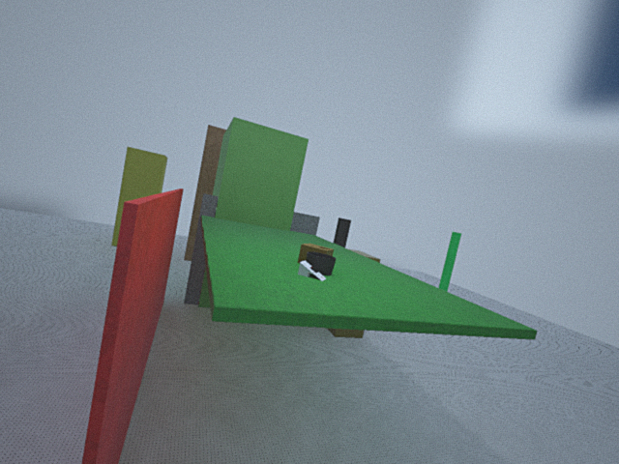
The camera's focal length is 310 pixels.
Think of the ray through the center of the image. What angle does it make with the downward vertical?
86 degrees

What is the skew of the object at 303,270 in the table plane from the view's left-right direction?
17 degrees

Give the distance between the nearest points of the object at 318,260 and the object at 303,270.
2 cm

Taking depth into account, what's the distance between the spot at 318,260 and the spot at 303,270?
8 cm

